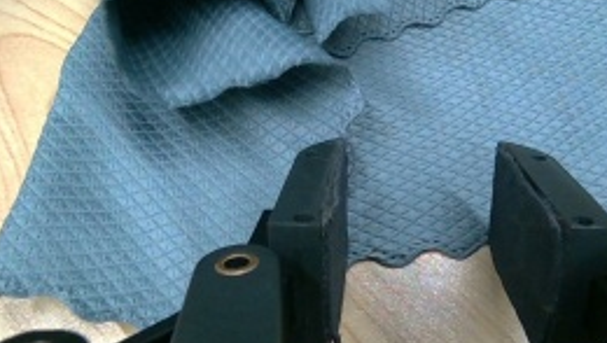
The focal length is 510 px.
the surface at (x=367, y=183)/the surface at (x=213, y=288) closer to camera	The surface at (x=213, y=288).
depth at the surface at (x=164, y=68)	123mm.
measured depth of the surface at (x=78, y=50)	130mm.
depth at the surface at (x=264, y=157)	111mm.
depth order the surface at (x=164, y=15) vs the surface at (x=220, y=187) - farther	The surface at (x=164, y=15).
